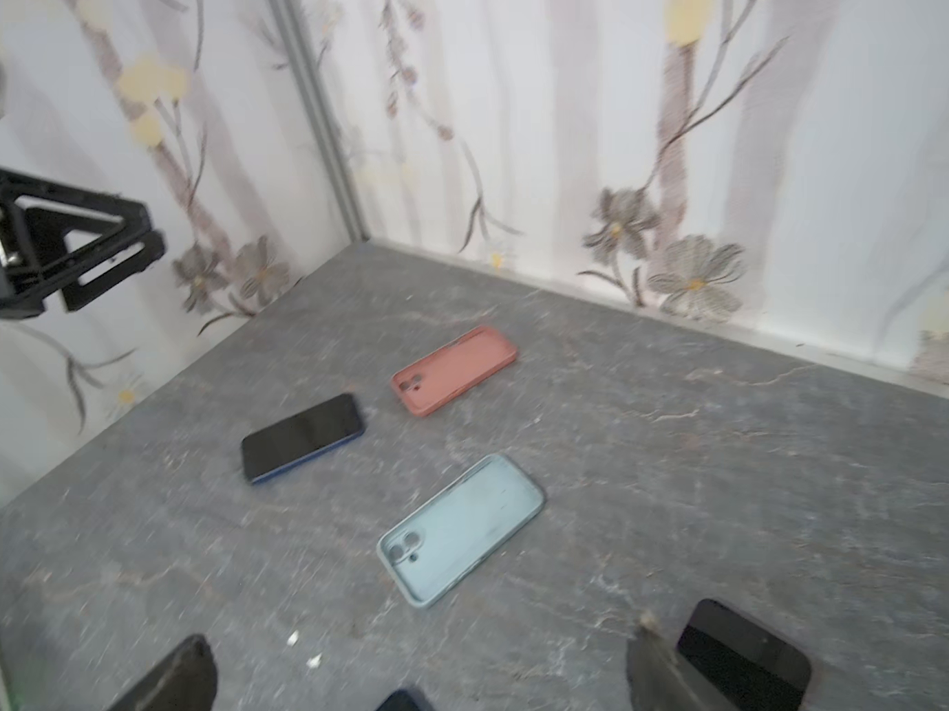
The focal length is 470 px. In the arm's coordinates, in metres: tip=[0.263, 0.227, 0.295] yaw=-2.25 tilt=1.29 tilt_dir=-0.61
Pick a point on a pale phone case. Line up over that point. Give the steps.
Pale phone case: pixel (433, 548)
Spot straight below the gripper: below the picture
Offset right in the picture ≈ -0.047 m
Offset up in the picture ≈ 0.186 m
Picture right, in the arm's axes = (cos(yaw), sin(yaw)) = (cos(-2.25), sin(-2.25)) = (-0.628, -0.778)
Picture up, in the arm's axes = (-sin(yaw), cos(yaw)) = (0.778, -0.628)
Move = offset right × picture right + offset up × picture up = -0.047 × (-0.628, -0.778) + 0.186 × (0.778, -0.628) = (0.174, -0.080) m
Target = tip + move = (0.263, 0.227) + (0.174, -0.080) = (0.437, 0.147) m
Length of the move = √(0.174² + (-0.080)²) = 0.192 m
Already lined up (within 0.02 m)? 0.192 ≥ 0.02, so no
